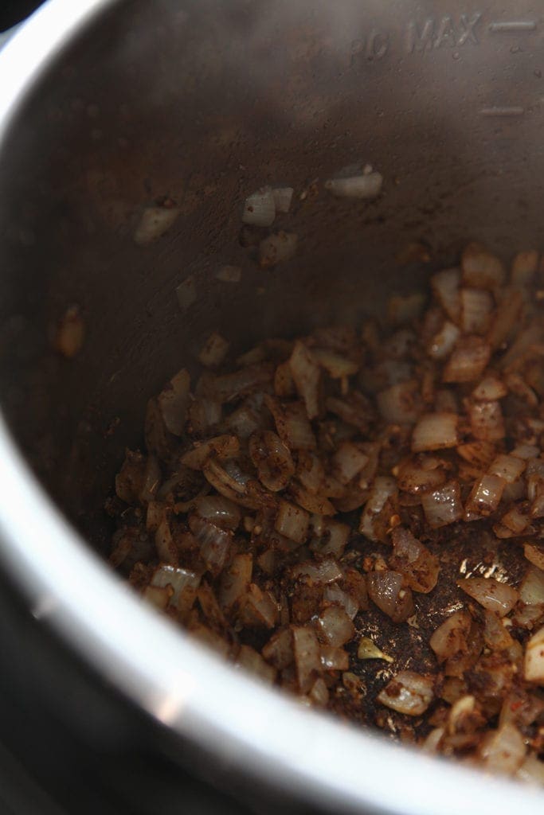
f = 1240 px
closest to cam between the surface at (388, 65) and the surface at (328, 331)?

The surface at (388, 65) is the nearer one.

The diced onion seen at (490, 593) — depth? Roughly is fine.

Its depth is about 0.27 meters.

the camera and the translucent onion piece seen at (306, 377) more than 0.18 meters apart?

yes

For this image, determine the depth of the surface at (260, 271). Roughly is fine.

It's roughly 0.27 meters from the lens.

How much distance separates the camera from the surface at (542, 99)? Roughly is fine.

Approximately 0.26 meters.

